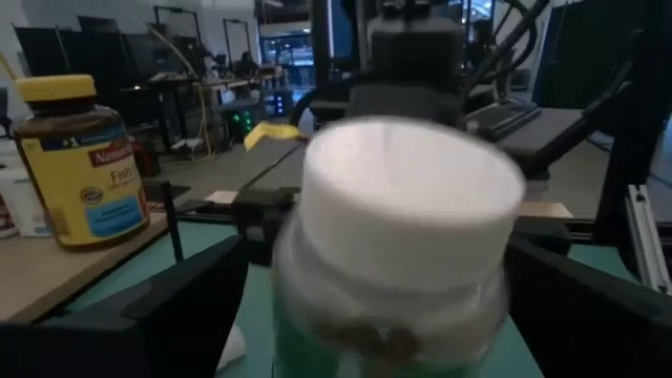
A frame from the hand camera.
> where's the yellow cap at (x=45, y=88) from the tool tip, lateral vertical and depth
Use cm.
22.3 cm left / 4.3 cm up / 15.7 cm forward.
> how much to nudge the hand left or right for the white cap at (x=414, y=189)
Use cm.
0.5 cm right.
> Estimate the camera's range to the white bottle at (x=368, y=326). Use cm.
7.3 cm.
